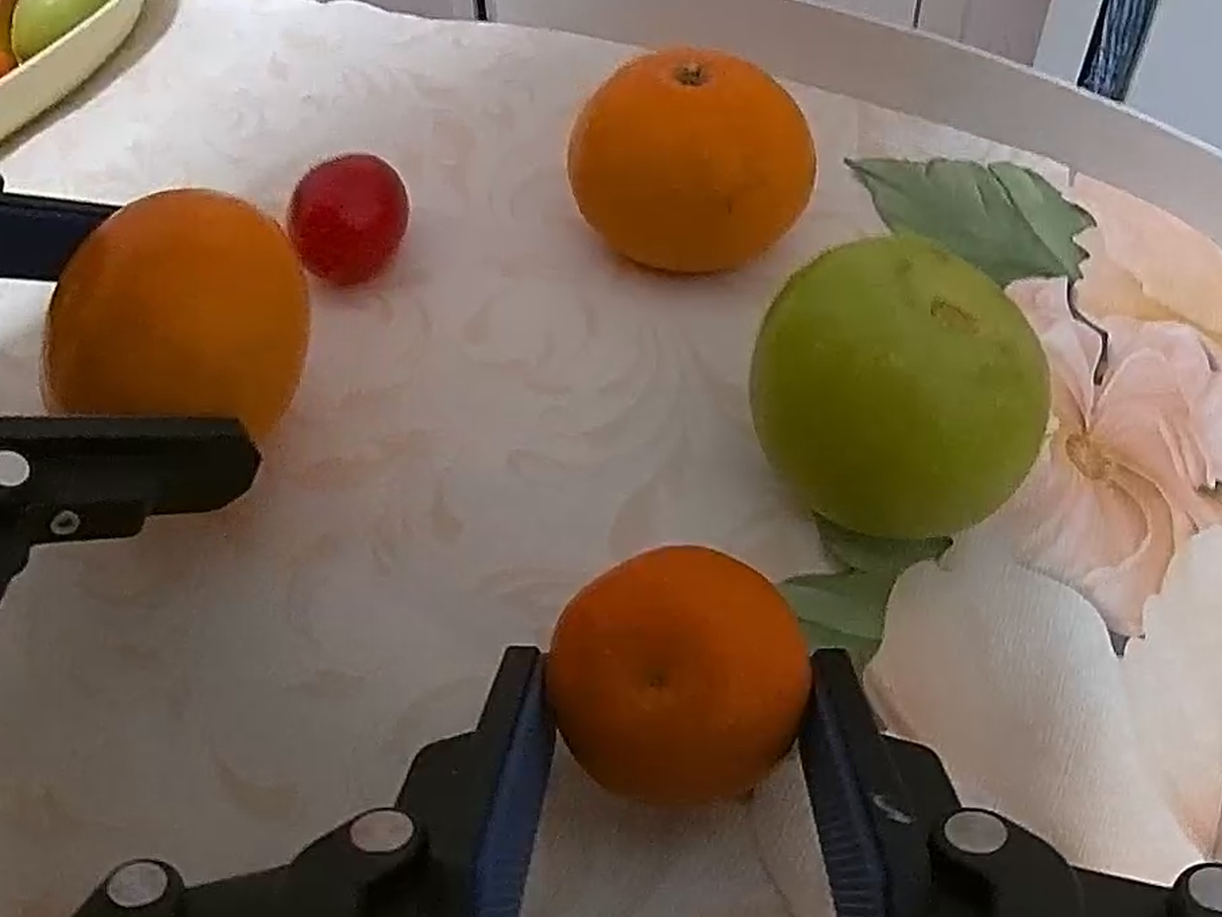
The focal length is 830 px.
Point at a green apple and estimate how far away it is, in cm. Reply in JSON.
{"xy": [895, 369], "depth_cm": 12.1}
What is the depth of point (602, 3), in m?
0.242
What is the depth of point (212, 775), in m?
0.122
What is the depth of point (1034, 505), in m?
0.154
